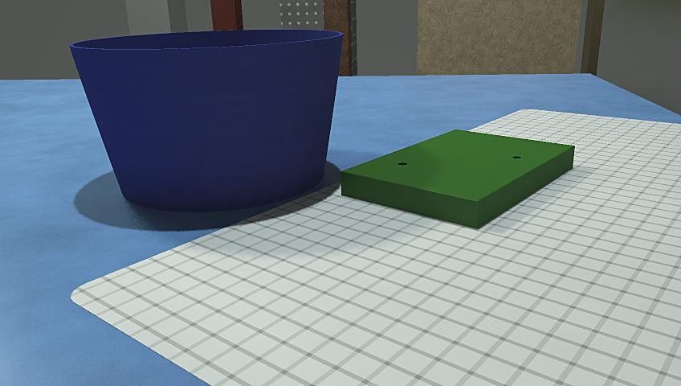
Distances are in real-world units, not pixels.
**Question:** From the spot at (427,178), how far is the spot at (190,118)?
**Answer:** 13.3 centimeters

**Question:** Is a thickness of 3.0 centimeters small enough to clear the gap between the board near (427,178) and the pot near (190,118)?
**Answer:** No

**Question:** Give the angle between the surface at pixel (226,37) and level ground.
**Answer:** 82°

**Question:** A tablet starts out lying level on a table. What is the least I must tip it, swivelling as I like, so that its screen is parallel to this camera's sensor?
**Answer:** 71°

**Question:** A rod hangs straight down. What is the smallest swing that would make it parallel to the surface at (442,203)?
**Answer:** 0°

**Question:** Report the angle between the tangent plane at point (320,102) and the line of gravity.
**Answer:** 10°

